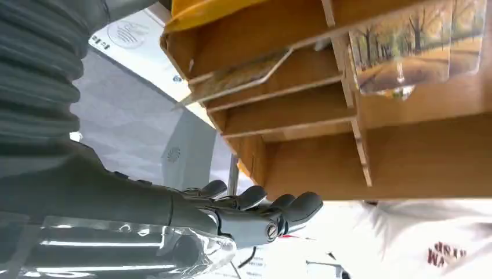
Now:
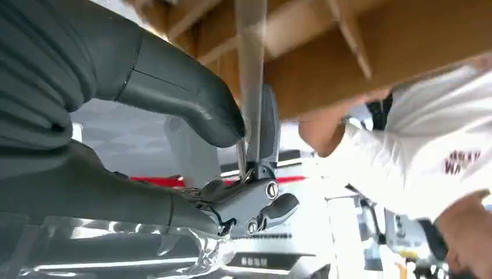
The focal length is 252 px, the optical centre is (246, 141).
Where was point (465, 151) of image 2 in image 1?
[450, 246]
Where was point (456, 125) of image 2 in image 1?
[444, 217]
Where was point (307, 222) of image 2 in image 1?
out of view
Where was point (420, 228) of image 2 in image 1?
out of view
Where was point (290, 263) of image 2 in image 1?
out of view
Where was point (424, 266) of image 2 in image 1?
out of view
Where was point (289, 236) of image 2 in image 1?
out of view
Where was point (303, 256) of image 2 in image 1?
out of view
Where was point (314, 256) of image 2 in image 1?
out of view
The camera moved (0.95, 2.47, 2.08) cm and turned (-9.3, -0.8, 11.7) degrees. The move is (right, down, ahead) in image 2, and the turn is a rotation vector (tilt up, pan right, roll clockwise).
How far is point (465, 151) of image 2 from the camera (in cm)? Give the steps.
In image 1: (450, 246)
Lens distortion: small
Corrected for the turn = (450, 246) rotated by (9.3, 0.8, -11.7) degrees = (460, 160)
Disparity in y = 160 - 151 = 9 px, too small to triangulate
Estimated depth ≈ 65.2 cm
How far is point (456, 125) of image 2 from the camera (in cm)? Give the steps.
In image 1: (444, 217)
Lens distortion: small
Corrected for the turn = (444, 217) rotated by (9.3, 0.8, -11.7) degrees = (452, 134)
Disparity in y = 134 - 125 = 9 px, too small to triangulate
Estimated depth ≈ 65.1 cm
